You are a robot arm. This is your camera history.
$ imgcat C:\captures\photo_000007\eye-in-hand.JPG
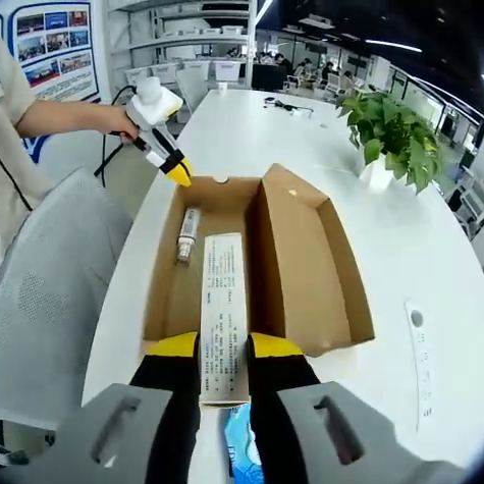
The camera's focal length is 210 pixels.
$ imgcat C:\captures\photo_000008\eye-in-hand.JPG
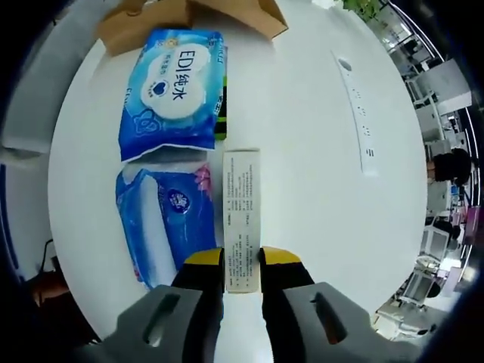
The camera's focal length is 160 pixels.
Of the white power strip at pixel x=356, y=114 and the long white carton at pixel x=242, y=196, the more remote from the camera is the white power strip.
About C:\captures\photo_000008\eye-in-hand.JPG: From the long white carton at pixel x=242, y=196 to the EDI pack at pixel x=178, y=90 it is 12.2 cm.
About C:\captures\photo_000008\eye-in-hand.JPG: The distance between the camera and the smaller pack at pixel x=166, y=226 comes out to 10.6 cm.
